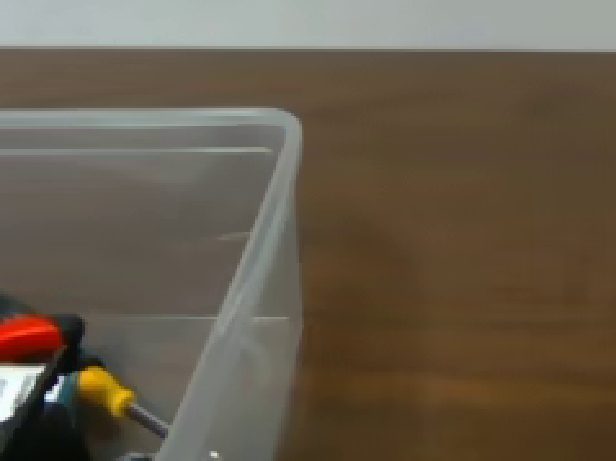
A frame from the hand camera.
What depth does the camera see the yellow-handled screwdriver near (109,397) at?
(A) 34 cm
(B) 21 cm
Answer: A
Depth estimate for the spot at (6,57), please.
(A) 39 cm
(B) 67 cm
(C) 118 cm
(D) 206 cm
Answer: B
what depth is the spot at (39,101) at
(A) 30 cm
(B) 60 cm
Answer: B
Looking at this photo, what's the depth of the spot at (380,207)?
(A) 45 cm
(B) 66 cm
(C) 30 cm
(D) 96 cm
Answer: A
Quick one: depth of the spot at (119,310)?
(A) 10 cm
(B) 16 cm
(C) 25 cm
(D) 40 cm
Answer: D
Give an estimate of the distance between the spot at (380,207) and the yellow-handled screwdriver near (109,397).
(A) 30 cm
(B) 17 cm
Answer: B
